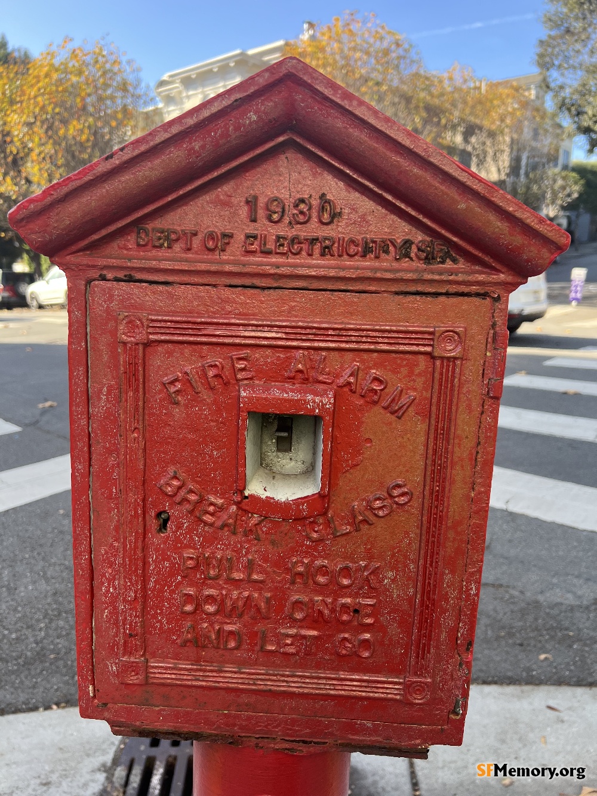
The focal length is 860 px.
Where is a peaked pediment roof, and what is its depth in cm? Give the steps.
Position in the image: (307, 122)
Edges: (17, 205), (566, 233)
Size in the image = √((566 − 17)² + (233 − 205)²) = 550 px
Physical size ≈ 33.7 cm
Depth = focal length × physical size / size in the image = 860 × 33.7 / 550 = 52.7 cm
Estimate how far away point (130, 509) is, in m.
0.555
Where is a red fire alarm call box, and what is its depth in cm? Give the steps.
Position in the image: (283, 416)
Edges: (278, 746), (288, 62)
Size in the image = √((288 − 278)² + (746 − 62)²) = 684 px
Physical size ≈ 43.3 cm
Depth = focal length × physical size / size in the image = 860 × 43.3 / 684 = 54.4 cm
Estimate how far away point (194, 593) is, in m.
0.560
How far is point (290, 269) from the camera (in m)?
0.539
